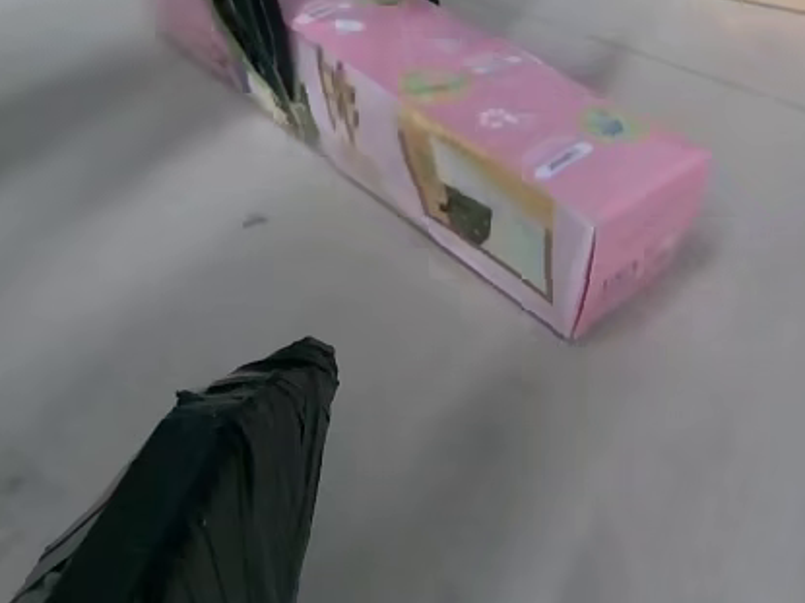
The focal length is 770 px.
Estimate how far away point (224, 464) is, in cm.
6.8
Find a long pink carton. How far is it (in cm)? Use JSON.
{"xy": [549, 189], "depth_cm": 20.7}
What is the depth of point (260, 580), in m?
0.075
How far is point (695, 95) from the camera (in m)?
0.342
